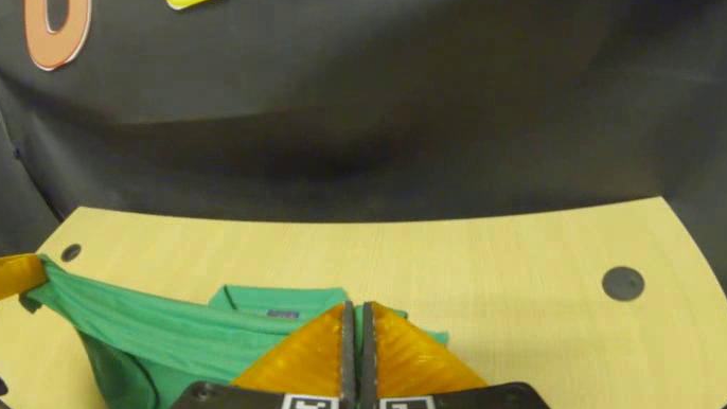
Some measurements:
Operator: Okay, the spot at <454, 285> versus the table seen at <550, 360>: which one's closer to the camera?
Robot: Pretty sure it's the table seen at <550, 360>.
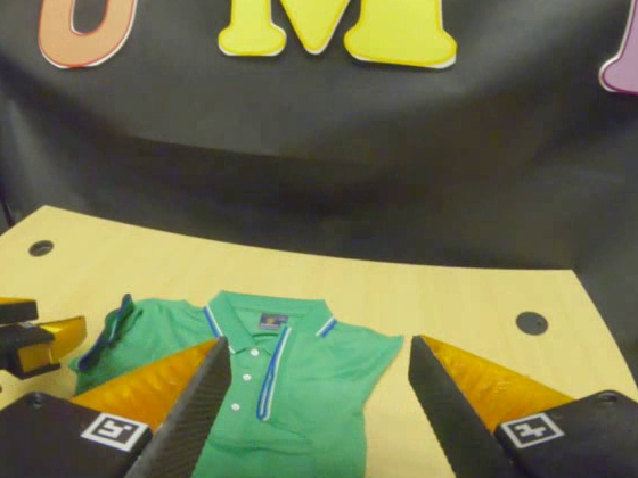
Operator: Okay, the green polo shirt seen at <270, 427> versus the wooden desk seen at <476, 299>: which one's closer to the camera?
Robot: Pretty sure it's the green polo shirt.
